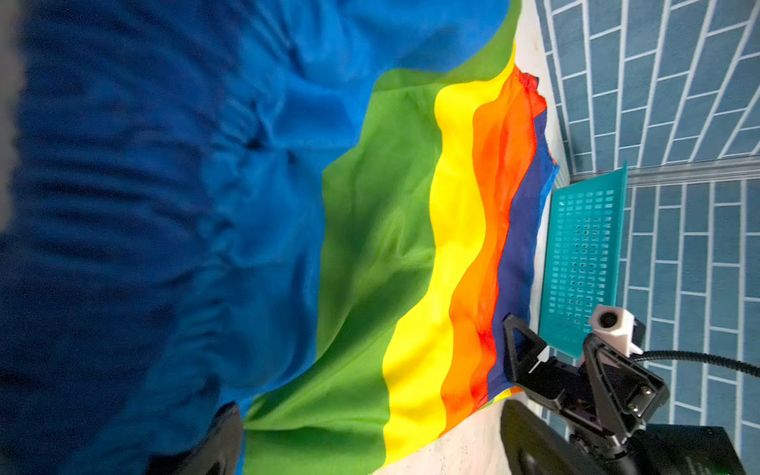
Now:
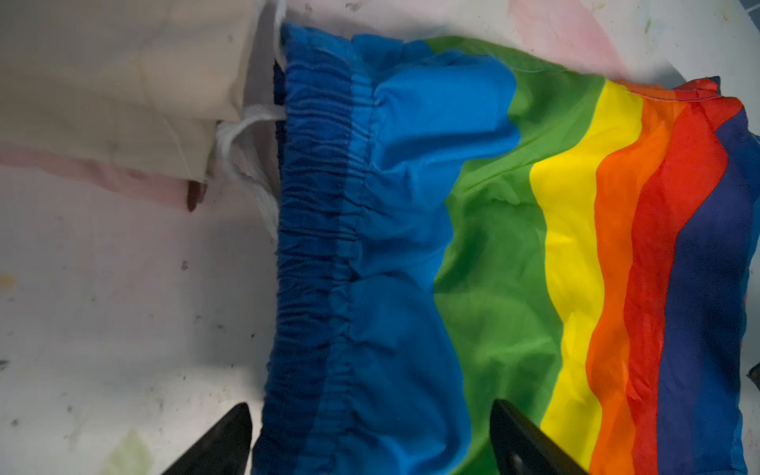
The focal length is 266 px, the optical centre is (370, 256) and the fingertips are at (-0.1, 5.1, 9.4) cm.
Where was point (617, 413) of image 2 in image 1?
[466, 340]
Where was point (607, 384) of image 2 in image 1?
[462, 313]
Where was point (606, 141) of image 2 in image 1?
[482, 93]
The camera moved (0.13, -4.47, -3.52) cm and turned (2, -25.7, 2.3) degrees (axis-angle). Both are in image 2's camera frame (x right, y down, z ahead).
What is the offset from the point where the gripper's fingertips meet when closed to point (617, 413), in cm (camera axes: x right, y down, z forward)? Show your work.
Match in image 1: (466, 340)
Lens distortion: small
Without the rotation = (466, 340) rotated by (-2, 25.7, -2.3) degrees = (650, 374)
Disparity in y = 374 - 413 = -39 px
Pixels from centre = 374 - 256 = 118 px
Depth = (focal length · move down - pixels from centre · move ahead) / disparity = (266 · (-4.47) - 118 · (-3.52)) / (-39) = (-1189.02 - (-415.36)) / (-39) = -773.66 / (-39) = 19.8 cm
Right of the camera ≈ 18.5 cm
Down from the camera ≈ 10.8 cm
From the fingertips = (right, down, depth) - fingertips = (18.5, 10.8, 19.8) - (-0.1, 5.1, 9.4) = (18.6, 5.7, 10.4) cm
If I closed now, would that point be between the fingertips? no
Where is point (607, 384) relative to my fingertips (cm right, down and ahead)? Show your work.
Match in image 1: (462, 313)
Lens distortion: small
Without the rotation = (462, 313) rotated by (-2, 25.7, -2.3) degrees = (640, 336)
Disparity in y = 336 - 384 = -48 px
Pixels from centre = 336 - 256 = 80 px
Depth = (focal length · move down - pixels from centre · move ahead) / disparity = (266 · (-4.47) - 80 · (-3.52)) / (-48) = (-1189.02 - (-281.6)) / (-48) = -907.42 / (-48) = 18.9 cm
Right of the camera ≈ 16.9 cm
Down from the camera ≈ 8.5 cm
From the fingertips = (right, down, depth) - fingertips = (16.9, 8.5, 18.9) - (-0.1, 5.1, 9.4) = (17.0, 3.4, 9.5) cm
If I closed now, would that point be between the fingertips? no
